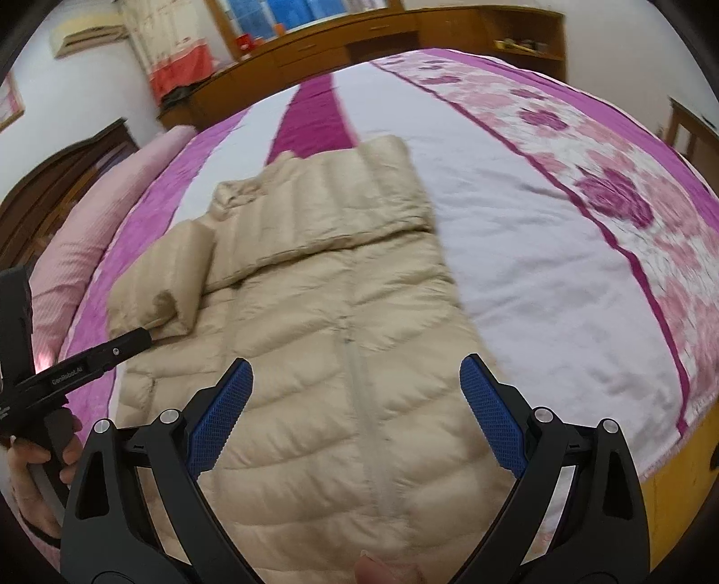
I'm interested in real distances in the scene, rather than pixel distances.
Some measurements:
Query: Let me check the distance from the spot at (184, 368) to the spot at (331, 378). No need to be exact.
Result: 17 cm.
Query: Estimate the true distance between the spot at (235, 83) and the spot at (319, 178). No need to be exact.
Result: 212 cm.
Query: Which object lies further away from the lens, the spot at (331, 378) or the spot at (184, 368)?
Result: The spot at (184, 368).
